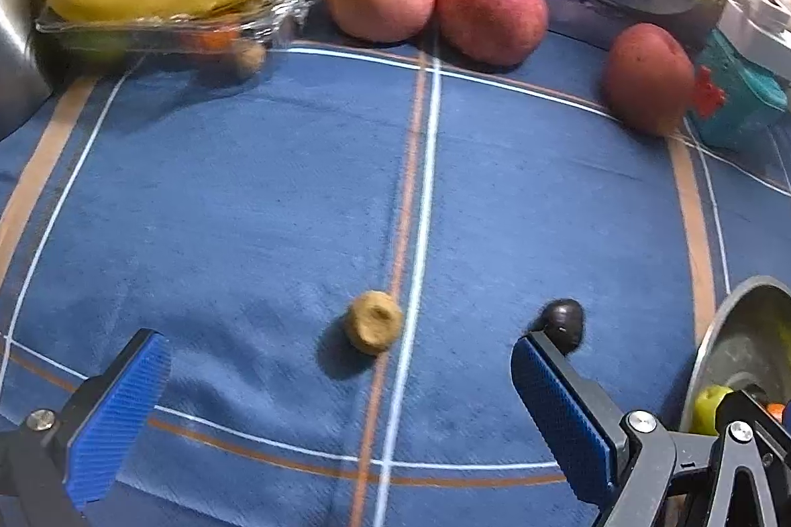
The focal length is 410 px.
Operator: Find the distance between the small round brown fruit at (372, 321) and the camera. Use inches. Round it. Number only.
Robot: 6
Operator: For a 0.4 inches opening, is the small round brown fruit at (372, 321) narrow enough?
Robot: no
